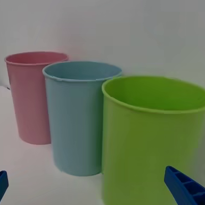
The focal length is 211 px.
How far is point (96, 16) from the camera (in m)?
0.48
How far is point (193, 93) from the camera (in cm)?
33.8
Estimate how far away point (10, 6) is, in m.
0.73
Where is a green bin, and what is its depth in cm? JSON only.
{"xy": [154, 151], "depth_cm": 28.5}
